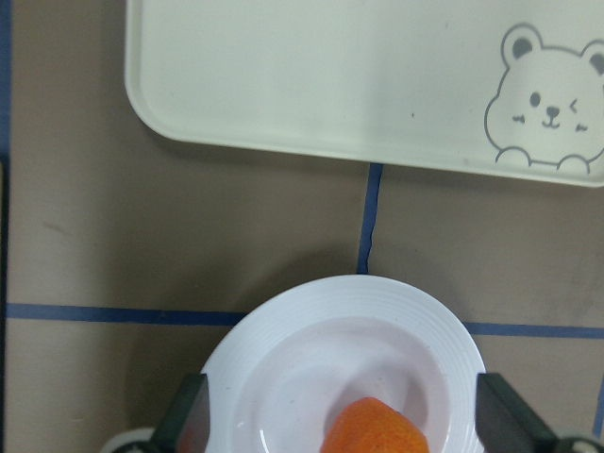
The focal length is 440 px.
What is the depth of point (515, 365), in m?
0.382
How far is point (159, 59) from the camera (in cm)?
29.2
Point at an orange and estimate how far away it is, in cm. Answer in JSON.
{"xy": [368, 427], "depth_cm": 31.4}
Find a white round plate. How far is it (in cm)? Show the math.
Position in the image: (334, 342)
Endpoints: (205, 364), (482, 364)
Span in pixels = 482 - 205 = 277 px
True span: about 21.3 cm
Depth = focal length * true span / span in pixels = 440 * 21.3 / 277 = 33.8 cm
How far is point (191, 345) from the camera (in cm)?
32.0
